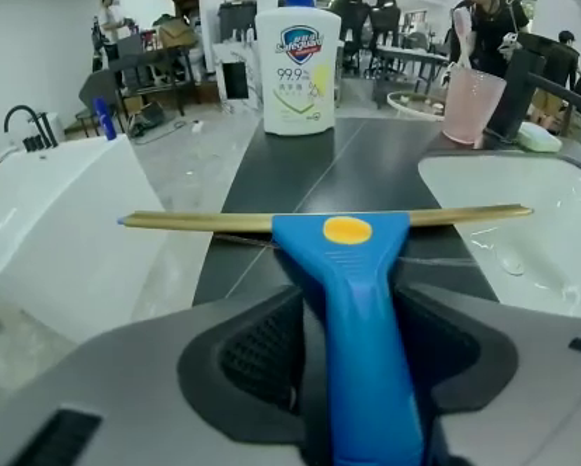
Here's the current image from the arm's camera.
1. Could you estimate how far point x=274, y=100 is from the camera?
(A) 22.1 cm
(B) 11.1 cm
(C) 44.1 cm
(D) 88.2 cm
A
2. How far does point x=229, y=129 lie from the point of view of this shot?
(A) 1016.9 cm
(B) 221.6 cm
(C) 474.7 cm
B
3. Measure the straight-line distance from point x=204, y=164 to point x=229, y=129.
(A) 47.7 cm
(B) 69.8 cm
B
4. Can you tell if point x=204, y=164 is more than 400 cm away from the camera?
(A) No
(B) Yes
A
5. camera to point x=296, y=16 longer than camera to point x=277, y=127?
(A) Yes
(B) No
B
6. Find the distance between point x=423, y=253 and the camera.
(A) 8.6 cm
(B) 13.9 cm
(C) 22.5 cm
B
